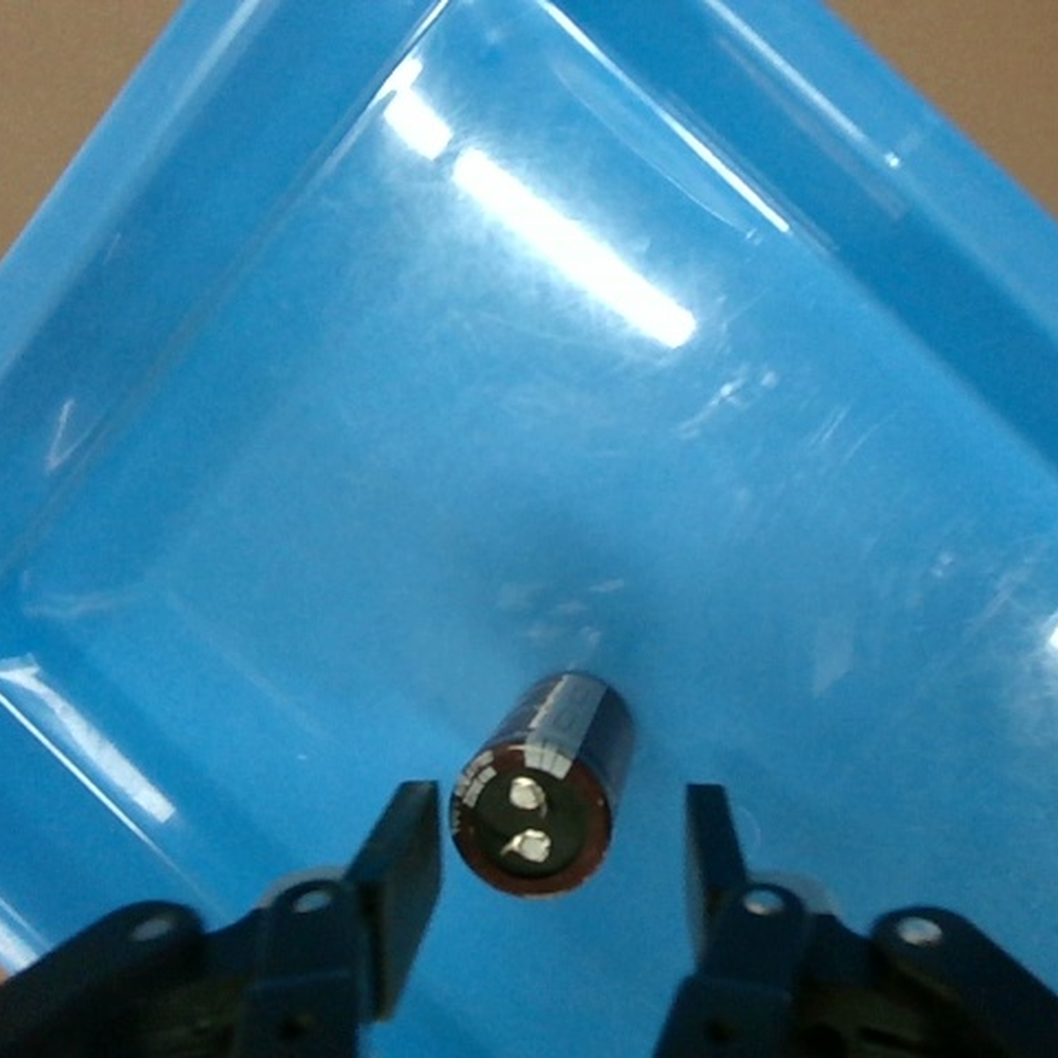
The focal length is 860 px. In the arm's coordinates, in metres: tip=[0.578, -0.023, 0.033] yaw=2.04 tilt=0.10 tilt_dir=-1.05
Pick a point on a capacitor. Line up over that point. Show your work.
Capacitor: pixel (538, 785)
Going straight down, the gripper lands at: (559, 861)
Gap right in the picture: about -0.002 m
Gap up in the picture: about 0.019 m
Picture right, in the arm's axes = (cos(yaw), sin(yaw)) = (cos(2.04), sin(2.04)) = (-0.452, 0.892)
Picture up, in the arm's axes = (-sin(yaw), cos(yaw)) = (-0.892, -0.452)
Move = gap right * picture right + gap up * picture up = -0.002 * (-0.452, 0.892) + 0.019 * (-0.892, -0.452) = (-0.016, -0.010) m
Goal = tip + move = (0.578, -0.023) + (-0.016, -0.010) = (0.562, -0.033) m
Length of the move = sqrt((-0.016)^2 + (-0.010)^2) = 0.019 m
Already lined up (within 0.02 m)? 0.019 < 0.02, so yes
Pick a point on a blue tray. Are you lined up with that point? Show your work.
Blue tray: pixel (959, 331)
Going straight down, the gripper lands at: (559, 861)
Gap right in the picture: about 0.079 m
Gap up in the picture: about 0.100 m
Picture right, in the arm's axes = (cos(yaw), sin(yaw)) = (cos(2.04), sin(2.04)) = (-0.452, 0.892)
Picture up, in the arm's axes = (-sin(yaw), cos(yaw)) = (-0.892, -0.452)
Move = gap right * picture right + gap up * picture up = 0.079 * (-0.452, 0.892) + 0.100 * (-0.892, -0.452) = (-0.125, 0.025) m
Goal = tip + move = (0.578, -0.023) + (-0.125, 0.025) = (0.453, 0.002) m
Length of the move = sqrt((-0.125)^2 + 0.025^2) = 0.127 m
Lined up (within 0.02 m)? 0.127 >= 0.02, so no
